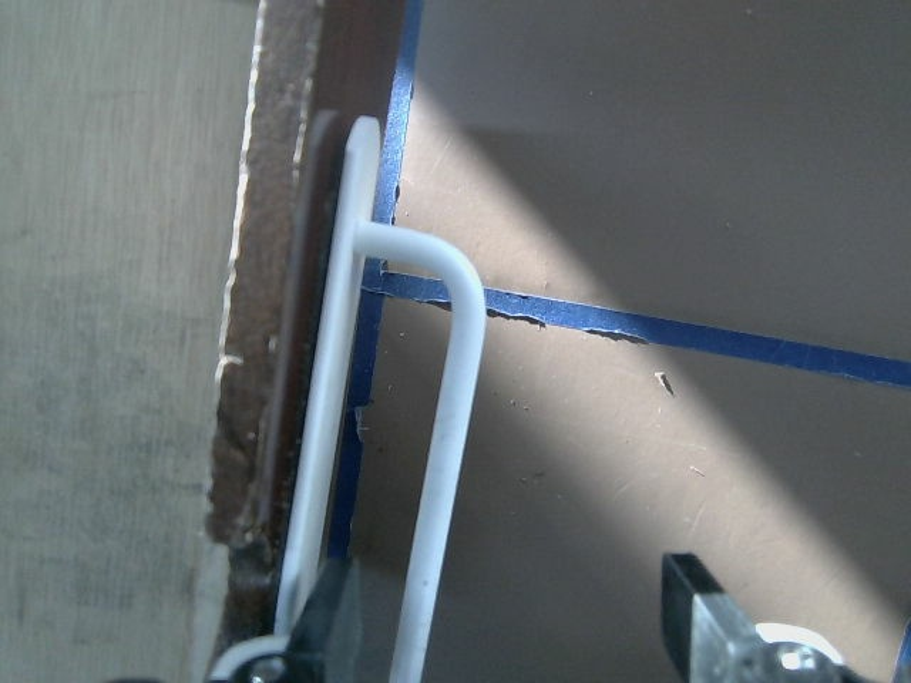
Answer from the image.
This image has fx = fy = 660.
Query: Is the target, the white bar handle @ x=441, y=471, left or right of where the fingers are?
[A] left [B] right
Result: [A]
